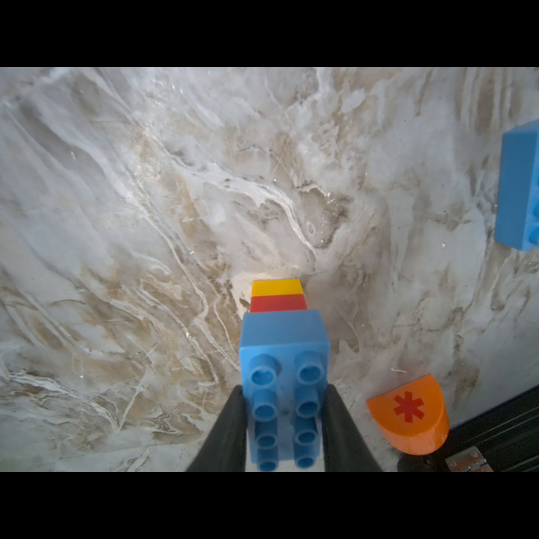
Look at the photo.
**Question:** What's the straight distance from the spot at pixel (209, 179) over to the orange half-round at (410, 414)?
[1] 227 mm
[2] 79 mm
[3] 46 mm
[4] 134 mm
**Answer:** 1

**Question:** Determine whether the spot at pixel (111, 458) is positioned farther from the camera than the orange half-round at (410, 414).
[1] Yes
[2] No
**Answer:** 1

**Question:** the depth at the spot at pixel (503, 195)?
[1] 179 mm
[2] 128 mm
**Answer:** 2

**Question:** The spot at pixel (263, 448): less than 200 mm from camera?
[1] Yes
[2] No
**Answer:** 1

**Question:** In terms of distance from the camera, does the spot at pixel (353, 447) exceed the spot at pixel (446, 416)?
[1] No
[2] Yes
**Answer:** 1

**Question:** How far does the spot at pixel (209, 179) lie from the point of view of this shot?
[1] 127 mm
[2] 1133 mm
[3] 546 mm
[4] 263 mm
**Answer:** 1

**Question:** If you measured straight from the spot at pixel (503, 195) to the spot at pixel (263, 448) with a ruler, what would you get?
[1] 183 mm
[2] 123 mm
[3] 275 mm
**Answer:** 1

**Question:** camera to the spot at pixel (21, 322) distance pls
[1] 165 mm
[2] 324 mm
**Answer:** 1

